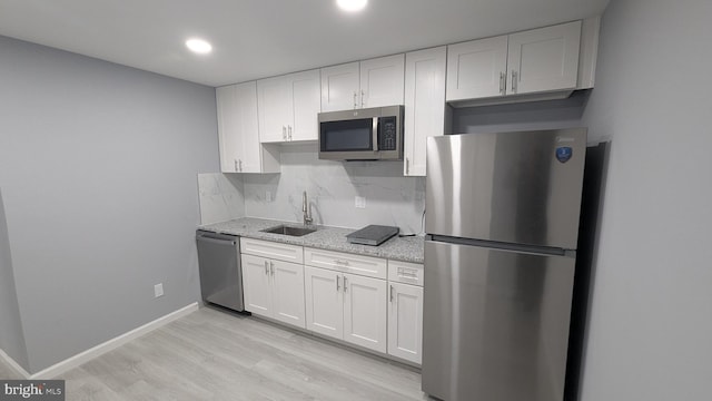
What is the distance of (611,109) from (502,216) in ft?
2.34

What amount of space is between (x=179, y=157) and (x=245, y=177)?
0.80 metres

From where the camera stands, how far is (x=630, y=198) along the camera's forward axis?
1140mm

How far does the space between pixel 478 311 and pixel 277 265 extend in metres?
1.75

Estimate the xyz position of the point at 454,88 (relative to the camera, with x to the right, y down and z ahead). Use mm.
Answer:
(703, -798, 2094)

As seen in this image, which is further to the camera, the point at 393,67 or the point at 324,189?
the point at 324,189

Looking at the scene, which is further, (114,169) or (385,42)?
(114,169)

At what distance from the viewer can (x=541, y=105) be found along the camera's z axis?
214cm

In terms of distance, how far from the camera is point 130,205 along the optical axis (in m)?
2.58

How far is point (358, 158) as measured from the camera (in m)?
2.43

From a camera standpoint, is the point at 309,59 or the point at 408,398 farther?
the point at 309,59

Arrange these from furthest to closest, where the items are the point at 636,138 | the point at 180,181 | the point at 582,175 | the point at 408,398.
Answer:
the point at 180,181 > the point at 408,398 > the point at 582,175 > the point at 636,138

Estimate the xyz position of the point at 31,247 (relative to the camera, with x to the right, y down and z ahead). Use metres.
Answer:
(-2.25, 0.33, 2.04)

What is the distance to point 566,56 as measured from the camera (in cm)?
177

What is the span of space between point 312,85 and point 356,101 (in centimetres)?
50

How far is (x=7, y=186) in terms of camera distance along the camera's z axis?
1917 millimetres

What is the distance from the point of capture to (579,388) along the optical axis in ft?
5.40

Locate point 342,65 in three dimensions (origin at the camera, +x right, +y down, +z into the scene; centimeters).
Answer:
(-12, -115, 248)

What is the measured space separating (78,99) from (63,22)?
0.69 m

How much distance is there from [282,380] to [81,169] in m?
2.21

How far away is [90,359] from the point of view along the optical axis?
237 centimetres

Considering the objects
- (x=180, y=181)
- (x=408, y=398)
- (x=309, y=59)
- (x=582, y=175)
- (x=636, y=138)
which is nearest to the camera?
(x=636, y=138)

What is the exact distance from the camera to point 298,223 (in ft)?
10.8
